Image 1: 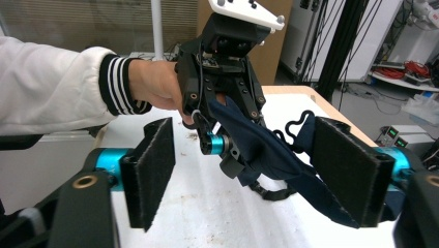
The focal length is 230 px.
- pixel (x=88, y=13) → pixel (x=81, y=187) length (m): 2.8
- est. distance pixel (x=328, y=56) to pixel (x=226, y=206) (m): 1.3
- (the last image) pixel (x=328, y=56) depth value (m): 1.3
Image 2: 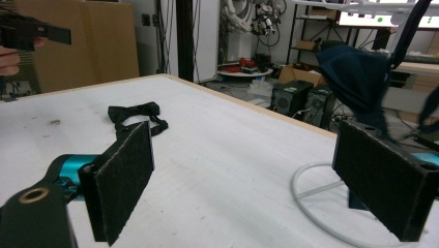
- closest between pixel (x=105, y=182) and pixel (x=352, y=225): pixel (x=105, y=182)
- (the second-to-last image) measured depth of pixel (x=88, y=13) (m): 2.3
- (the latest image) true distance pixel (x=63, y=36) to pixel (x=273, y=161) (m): 0.4
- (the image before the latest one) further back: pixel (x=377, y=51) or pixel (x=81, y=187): pixel (x=377, y=51)
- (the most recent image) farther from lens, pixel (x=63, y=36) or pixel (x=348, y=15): pixel (x=348, y=15)
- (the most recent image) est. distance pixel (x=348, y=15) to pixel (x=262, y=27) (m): 1.7
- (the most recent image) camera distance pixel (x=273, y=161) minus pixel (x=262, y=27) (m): -2.6
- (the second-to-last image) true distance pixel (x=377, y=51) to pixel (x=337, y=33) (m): 1.3
